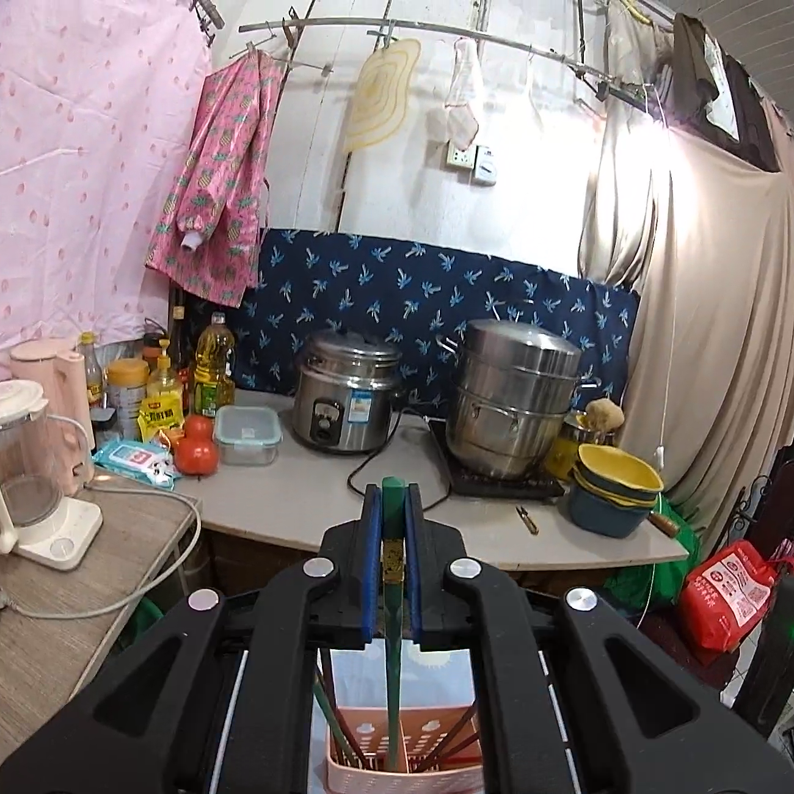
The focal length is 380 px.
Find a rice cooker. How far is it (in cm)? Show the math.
Pixel: (349, 384)
Opposite edges: (297, 389), (396, 395)
Size in pixels = sqrt((396 - 297)^2 + (395 - 389)^2) = 99 px
Actual size ≈ 23.1 cm
Depth = focal length * actual size / size in pixels = 380 * 23.1 / 99 = 88.7 cm
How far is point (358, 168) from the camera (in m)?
1.02
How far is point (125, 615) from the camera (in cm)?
30.9
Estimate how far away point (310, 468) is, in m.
0.80
